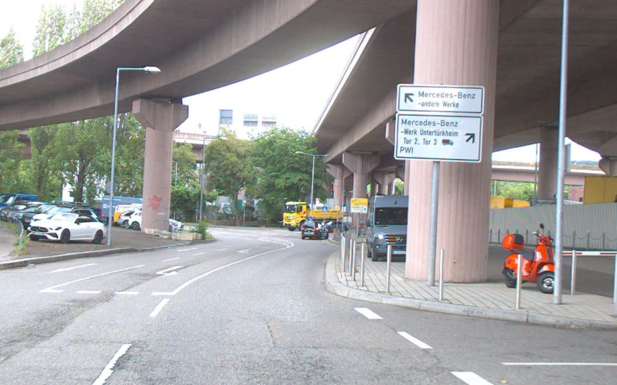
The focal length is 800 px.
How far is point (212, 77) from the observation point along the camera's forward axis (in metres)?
47.5

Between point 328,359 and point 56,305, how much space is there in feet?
22.3

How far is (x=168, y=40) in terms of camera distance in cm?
4777

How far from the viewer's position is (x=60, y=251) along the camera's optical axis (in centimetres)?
3092

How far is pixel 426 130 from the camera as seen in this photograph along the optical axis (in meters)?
18.2

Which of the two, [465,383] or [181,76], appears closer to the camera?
[465,383]

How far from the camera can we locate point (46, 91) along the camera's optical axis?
6885cm

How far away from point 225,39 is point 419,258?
83.1 ft

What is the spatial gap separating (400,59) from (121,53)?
62.1 ft

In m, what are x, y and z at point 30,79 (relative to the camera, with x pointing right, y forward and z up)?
(-22.74, 63.91, 8.82)

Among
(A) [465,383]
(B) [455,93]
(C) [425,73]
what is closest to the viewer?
(A) [465,383]

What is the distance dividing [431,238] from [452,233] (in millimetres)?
539

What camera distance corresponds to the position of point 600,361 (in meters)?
9.48

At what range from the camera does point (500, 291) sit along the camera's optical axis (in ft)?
57.1

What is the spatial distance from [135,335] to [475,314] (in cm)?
625

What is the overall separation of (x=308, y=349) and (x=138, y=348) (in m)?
2.04

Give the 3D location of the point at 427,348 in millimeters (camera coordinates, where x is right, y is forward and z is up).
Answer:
(1473, 10013, -1853)

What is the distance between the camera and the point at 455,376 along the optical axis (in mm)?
8182

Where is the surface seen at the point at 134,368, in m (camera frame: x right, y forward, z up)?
(-1.81, 8.14, -1.75)

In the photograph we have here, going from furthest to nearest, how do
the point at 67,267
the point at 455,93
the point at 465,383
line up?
the point at 67,267 > the point at 455,93 > the point at 465,383

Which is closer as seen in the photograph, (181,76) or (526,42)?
(526,42)

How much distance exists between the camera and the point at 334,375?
26.4 ft

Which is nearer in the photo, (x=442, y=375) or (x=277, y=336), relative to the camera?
(x=442, y=375)
